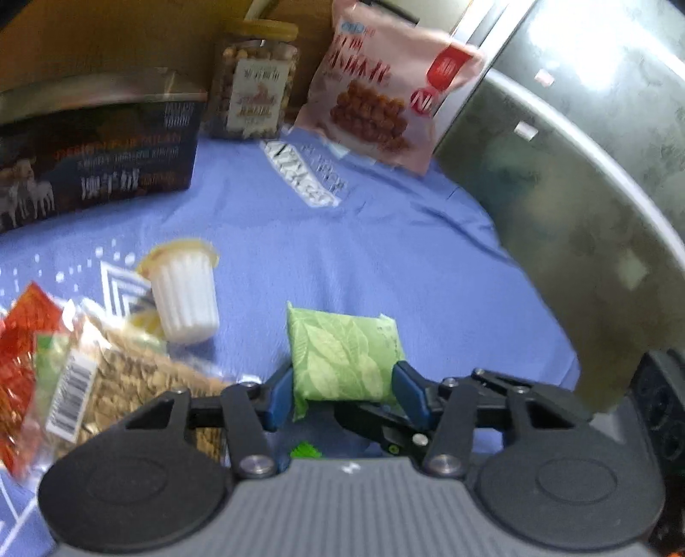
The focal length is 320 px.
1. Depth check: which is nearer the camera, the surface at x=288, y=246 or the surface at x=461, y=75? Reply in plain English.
I'd say the surface at x=288, y=246.
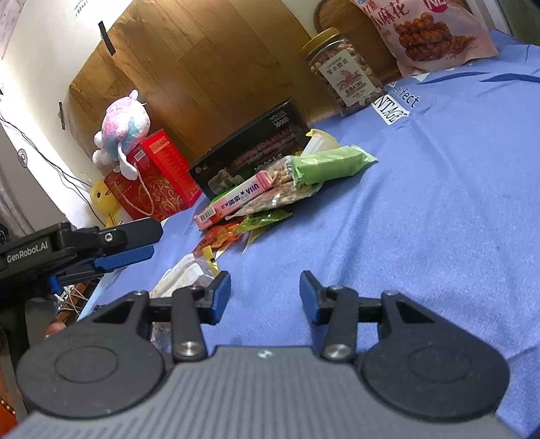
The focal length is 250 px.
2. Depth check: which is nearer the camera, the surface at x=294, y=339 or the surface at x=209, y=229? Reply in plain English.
I'd say the surface at x=294, y=339.
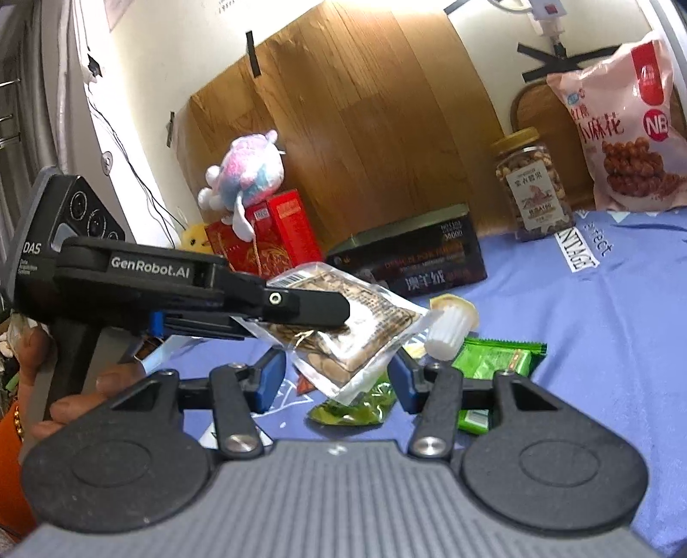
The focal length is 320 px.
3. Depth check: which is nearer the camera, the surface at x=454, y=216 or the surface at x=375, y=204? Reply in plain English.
I'd say the surface at x=454, y=216.
